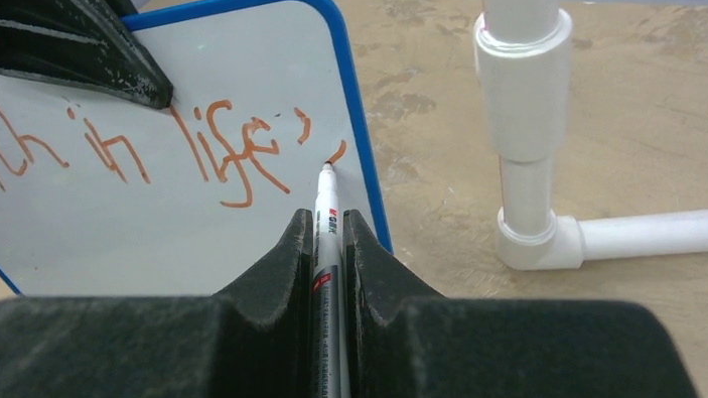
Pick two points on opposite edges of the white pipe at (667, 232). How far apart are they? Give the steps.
Real size ≈ 2.3 cm
Edge pixels: (666, 214), (669, 253)
Apparent size = √((669 - 666)² + (253 - 214)²) = 39 px
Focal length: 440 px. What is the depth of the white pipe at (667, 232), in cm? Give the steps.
Distance = focal length · real size / apparent size = 440 · 2.3 / 39 = 25.9 cm
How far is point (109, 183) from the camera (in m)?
0.24
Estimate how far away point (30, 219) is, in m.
0.27
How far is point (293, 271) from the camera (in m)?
0.10
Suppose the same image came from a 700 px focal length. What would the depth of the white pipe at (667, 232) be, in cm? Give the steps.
Distance = focal length · real size / apparent size = 700 · 2.3 / 39 = 41.3 cm
